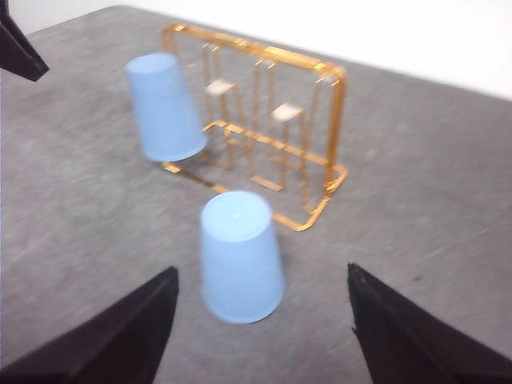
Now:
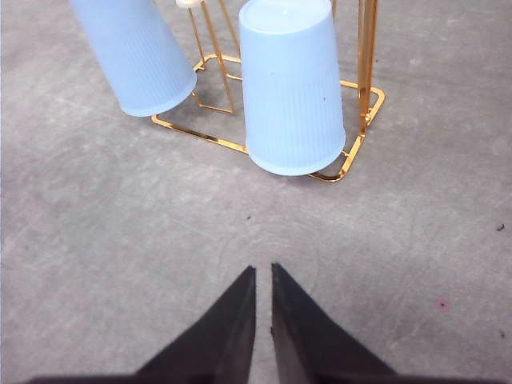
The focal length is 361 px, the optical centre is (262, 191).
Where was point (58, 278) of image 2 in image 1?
[72, 276]
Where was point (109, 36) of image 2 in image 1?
[154, 100]
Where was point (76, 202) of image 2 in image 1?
[94, 219]
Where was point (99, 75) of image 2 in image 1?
[123, 122]
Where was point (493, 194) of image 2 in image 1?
[413, 254]
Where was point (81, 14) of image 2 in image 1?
[137, 82]
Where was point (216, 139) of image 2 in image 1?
[214, 185]
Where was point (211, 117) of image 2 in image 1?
[212, 168]
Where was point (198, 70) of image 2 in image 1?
[206, 132]
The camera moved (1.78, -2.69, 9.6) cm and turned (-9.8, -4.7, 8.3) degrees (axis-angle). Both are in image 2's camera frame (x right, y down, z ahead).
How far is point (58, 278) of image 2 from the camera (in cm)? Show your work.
Same point in image 1: (72, 276)
Lens distortion: small
Corrected for the turn = (72, 276) rotated by (9.8, 4.7, -8.3) degrees = (122, 234)
Disparity in x = 122 - 58 = 64 px
Pixels from centre = 122 - 262 = -140 px
Depth = (focal length * move right - pixels from centre * move ahead) / disparity = (361 * 1.78 - (-140) * 9.6) / 64 = (642.58 - (-1344)) / 64 = 1986.58 / 64 = 31.0 cm
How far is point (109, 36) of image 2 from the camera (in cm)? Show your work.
Same point in image 1: (154, 100)
Lens distortion: small
Corrected for the turn = (154, 100) rotated by (9.8, 4.7, -8.3) degrees = (164, 49)
Disparity in x = 164 - 109 = 55 px
Pixels from centre = 164 - 262 = -98 px
Depth = (focal length * move right - pixels from centre * move ahead) / disparity = (361 * 1.78 - (-98) * 9.6) / 55 = (642.58 - (-940.8)) / 55 = 1583.38 / 55 = 28.8 cm
